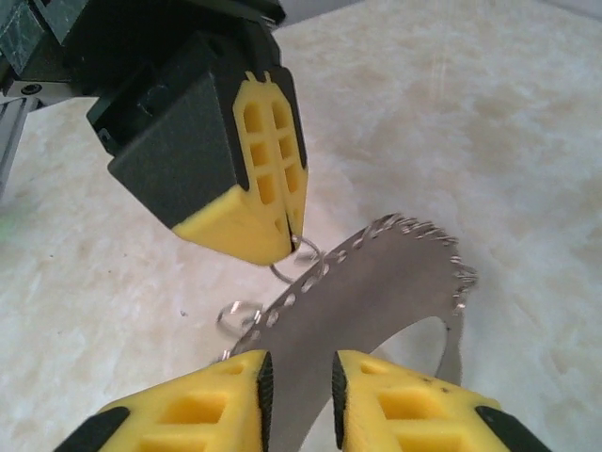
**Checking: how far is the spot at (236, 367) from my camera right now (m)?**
About 0.080 m

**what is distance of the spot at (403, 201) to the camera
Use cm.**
About 29.8 cm

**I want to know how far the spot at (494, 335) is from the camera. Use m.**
About 0.218 m

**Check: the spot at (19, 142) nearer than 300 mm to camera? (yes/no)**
No

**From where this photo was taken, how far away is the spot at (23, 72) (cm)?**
About 9.8 cm

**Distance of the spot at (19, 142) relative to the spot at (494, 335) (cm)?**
About 57.5 cm

